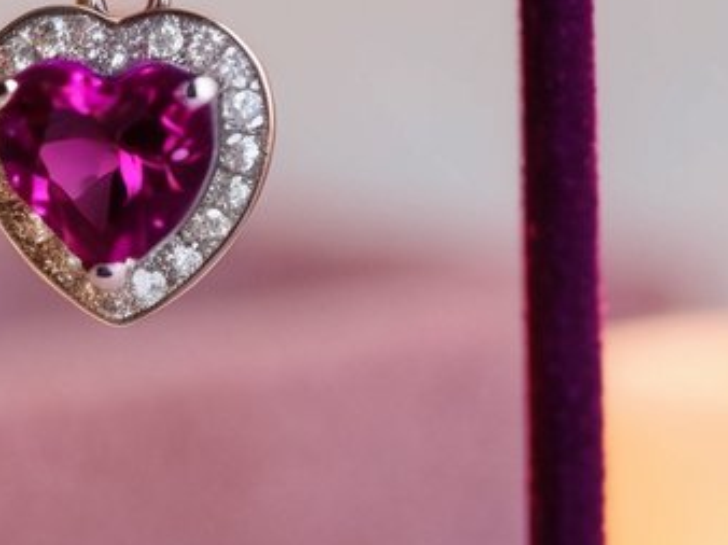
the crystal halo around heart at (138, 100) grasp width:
1.2 centimeters
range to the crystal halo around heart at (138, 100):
17.0 centimeters
